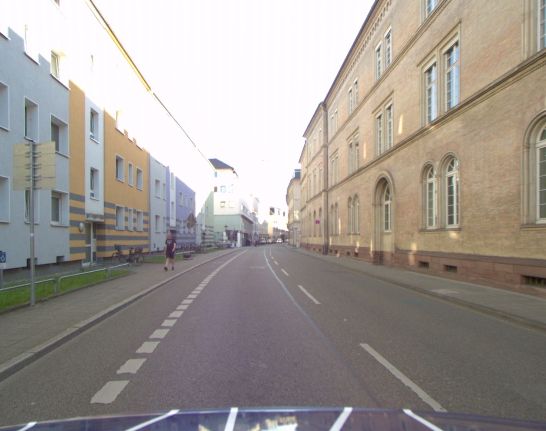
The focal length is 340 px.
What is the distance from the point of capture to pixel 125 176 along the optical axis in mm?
18874

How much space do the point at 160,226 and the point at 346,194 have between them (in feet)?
47.8

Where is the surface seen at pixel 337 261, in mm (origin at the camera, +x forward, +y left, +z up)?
(24112, -4345, -3244)

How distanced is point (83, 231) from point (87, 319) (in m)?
8.76

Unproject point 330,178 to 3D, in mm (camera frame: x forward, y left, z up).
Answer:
(31366, -4940, 3206)

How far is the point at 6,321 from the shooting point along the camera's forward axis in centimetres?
576

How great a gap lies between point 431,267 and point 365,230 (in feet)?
26.2

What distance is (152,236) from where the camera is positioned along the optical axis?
23654 millimetres

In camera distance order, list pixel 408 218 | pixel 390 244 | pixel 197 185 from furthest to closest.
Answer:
pixel 197 185 → pixel 390 244 → pixel 408 218

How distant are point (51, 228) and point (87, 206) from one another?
3112mm

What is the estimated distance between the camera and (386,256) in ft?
64.4

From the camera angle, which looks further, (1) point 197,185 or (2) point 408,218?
(1) point 197,185

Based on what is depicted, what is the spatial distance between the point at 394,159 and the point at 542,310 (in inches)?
424

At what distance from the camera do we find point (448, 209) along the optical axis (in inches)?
527

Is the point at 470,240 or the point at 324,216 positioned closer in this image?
the point at 470,240

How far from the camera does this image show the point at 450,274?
41.7ft

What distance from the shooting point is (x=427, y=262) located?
1410 cm

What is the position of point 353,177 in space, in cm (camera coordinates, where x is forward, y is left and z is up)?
(2415, -537, 250)

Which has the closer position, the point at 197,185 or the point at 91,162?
the point at 91,162

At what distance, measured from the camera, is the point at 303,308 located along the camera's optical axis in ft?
26.1

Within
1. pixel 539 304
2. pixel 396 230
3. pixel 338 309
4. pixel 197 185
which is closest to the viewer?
pixel 338 309

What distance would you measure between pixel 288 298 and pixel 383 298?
288 cm

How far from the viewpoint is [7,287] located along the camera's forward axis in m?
9.20
